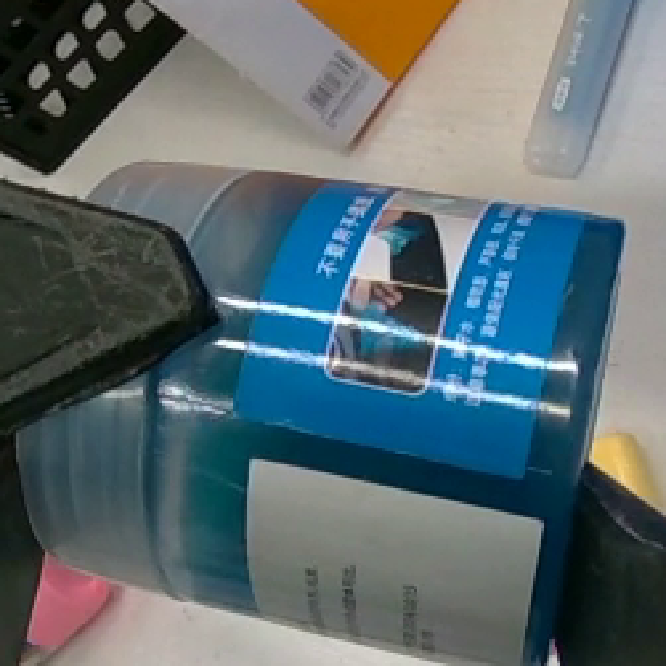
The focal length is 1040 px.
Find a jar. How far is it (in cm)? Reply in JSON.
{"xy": [348, 465], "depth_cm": 12.0}
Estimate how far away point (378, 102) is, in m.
0.444
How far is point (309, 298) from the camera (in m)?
0.123
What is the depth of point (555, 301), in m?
0.119
